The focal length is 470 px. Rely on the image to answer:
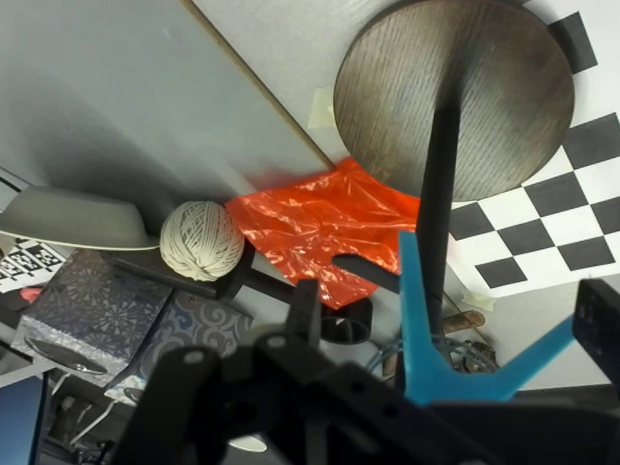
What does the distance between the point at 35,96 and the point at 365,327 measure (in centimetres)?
39.0

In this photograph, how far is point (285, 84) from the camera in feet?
1.206

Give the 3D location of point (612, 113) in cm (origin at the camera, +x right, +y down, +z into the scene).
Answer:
(20.7, -8.1, 30.7)

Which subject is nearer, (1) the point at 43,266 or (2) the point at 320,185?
(2) the point at 320,185

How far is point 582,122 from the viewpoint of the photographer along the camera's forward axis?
1.039 ft

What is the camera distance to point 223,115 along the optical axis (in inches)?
15.93

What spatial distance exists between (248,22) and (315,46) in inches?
1.94

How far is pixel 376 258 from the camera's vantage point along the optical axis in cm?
43.7

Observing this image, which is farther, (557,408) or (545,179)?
(545,179)

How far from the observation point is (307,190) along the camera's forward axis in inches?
16.33

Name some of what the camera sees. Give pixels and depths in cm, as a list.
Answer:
- pole [438, 181]: 27.7 cm

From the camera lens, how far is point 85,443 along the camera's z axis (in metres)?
4.246

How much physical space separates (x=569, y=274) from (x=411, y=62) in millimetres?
266

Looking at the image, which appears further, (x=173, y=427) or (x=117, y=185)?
(x=117, y=185)

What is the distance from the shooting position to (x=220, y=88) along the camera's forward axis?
0.385 meters

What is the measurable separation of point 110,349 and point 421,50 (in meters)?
0.427

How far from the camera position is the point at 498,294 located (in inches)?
18.88

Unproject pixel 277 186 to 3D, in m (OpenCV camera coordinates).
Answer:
(-0.030, -0.043, 0.449)
